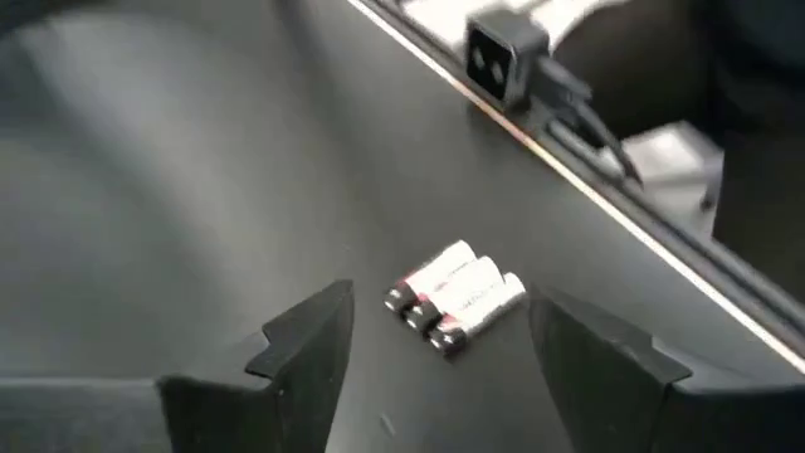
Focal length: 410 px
jaw tips to the dark battery @ (476, 277) forward along the gripper's pointing direction - 4.0 in
lateral correction for the dark battery @ (476, 277) - right by 1.1 in
